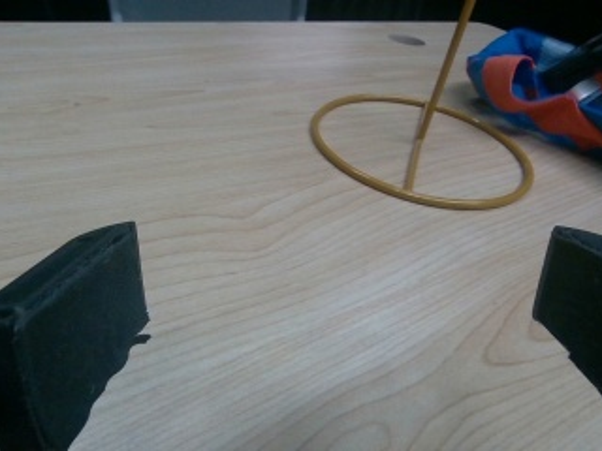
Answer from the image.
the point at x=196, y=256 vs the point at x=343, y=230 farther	The point at x=343, y=230.
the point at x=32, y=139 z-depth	0.24 m.
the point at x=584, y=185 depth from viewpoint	0.29 m.
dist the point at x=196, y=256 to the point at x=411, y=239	0.11 m.
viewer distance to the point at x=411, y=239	0.21 m.
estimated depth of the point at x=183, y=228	0.20 m.
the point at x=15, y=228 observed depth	0.18 m.
